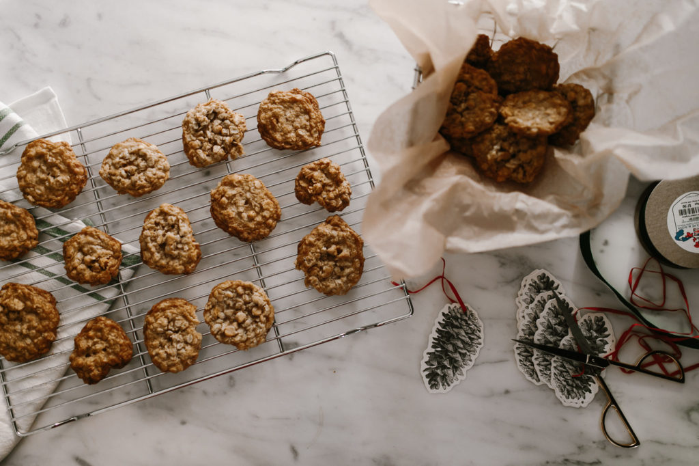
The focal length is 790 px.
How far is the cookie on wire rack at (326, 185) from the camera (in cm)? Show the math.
Endpoints: (294, 189), (351, 189)
Physical size ~ 5.6 cm
Size in pixels = 351 - 294 = 57 px
Distance = focal length * physical size / size in pixels = 790 * 5.6 / 57 = 77.6 cm
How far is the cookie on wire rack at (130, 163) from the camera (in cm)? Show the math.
Endpoints: (100, 167), (170, 167)
Physical size ~ 6.8 cm
Size in pixels = 170 - 100 = 70 px
Distance = focal length * physical size / size in pixels = 790 * 6.8 / 70 = 76.7 cm
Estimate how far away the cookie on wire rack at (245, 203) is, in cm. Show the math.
Endpoints: (210, 209), (280, 209)
Physical size ~ 6.9 cm
Size in pixels = 280 - 210 = 70 px
Distance = focal length * physical size / size in pixels = 790 * 6.9 / 70 = 77.9 cm
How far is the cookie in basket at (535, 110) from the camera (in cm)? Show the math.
Endpoints: (499, 113), (572, 113)
Physical size ~ 6.3 cm
Size in pixels = 572 - 499 = 73 px
Distance = focal length * physical size / size in pixels = 790 * 6.3 / 73 = 68.2 cm
